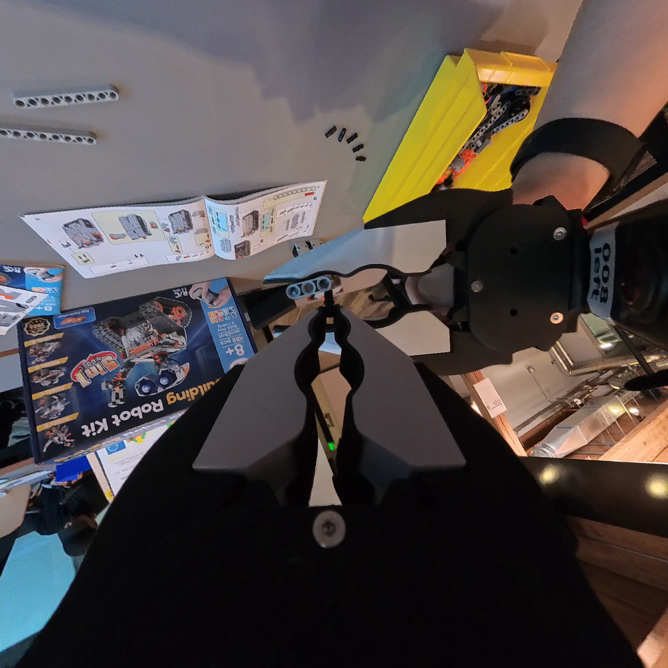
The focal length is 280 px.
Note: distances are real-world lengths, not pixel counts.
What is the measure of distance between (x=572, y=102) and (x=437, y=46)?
21.8 centimetres

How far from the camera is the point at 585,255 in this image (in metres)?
0.132

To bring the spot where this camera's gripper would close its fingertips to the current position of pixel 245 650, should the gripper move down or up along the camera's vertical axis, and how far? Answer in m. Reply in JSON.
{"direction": "down", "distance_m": 0.056}

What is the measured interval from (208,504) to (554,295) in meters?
0.170

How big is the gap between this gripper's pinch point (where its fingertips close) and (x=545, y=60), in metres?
0.539

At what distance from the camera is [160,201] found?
13.87 inches

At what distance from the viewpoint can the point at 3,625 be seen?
2.728 metres

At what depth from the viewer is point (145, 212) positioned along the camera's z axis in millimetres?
350

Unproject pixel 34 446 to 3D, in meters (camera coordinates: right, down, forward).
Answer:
(-0.406, 0.152, 0.379)

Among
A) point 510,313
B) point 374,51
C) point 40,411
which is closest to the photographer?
point 510,313

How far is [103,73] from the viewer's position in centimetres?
22.7

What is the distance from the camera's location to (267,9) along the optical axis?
0.763 feet

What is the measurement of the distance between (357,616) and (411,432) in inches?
1.53

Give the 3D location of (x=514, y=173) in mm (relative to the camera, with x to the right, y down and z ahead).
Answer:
(144, -128, 223)

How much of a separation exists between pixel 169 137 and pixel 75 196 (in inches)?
4.86

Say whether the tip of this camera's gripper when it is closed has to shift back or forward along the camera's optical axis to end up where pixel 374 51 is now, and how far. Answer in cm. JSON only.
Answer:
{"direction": "forward", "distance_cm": 14.3}

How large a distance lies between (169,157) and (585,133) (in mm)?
371

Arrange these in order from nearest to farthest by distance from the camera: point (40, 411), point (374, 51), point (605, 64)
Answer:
point (605, 64)
point (374, 51)
point (40, 411)

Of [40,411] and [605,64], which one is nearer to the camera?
[605,64]

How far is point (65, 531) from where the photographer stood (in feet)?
5.941

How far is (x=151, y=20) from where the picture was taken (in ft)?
0.697

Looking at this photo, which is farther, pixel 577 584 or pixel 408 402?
pixel 408 402

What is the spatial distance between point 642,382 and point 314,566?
371.6 centimetres

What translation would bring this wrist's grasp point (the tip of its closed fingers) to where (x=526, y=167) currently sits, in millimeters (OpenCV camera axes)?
(144, -110, 53)

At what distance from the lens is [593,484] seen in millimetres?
2583

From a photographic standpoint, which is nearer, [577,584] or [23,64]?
[577,584]

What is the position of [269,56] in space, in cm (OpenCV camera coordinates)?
(-6.0, -25.9, 26.2)
